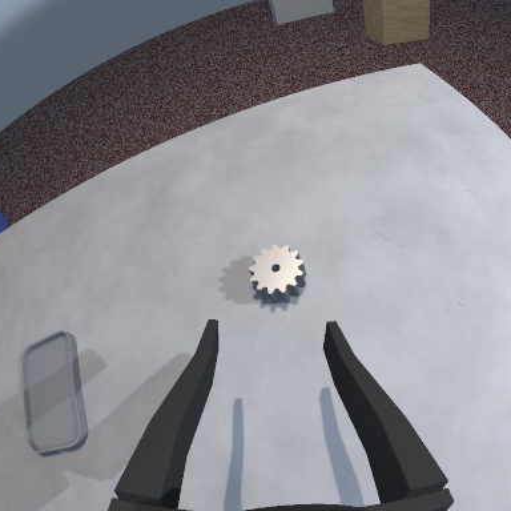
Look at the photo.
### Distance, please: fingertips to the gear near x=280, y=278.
Looks like 7.8 cm.

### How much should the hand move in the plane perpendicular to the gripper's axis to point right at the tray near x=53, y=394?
20.6 cm left and 11.7 cm down should do it.

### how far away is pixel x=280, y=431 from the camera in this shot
That's 19.7 cm.

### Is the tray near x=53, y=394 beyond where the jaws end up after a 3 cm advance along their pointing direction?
Yep

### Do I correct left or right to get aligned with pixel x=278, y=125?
Pretty sure it's right.

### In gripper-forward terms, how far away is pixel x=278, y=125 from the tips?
I'd say 25.1 cm.

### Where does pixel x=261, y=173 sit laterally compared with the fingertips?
0.3 cm left, approximately.

